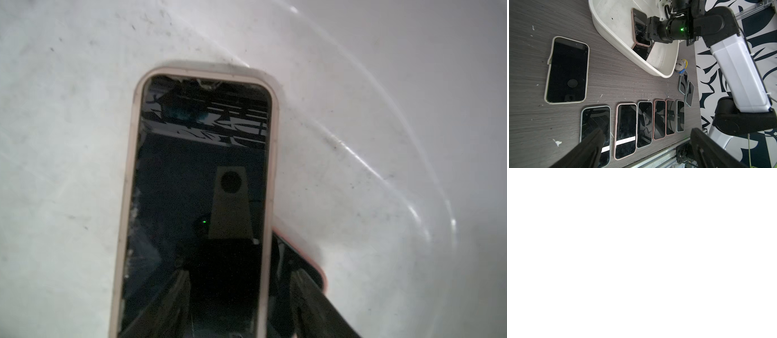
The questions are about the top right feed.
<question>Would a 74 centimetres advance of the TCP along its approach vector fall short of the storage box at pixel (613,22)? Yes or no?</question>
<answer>No.</answer>
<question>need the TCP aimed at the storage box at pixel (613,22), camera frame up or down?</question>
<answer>up</answer>
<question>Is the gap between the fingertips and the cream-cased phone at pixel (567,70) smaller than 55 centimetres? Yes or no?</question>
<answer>Yes.</answer>
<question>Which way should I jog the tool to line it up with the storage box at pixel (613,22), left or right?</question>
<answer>left</answer>
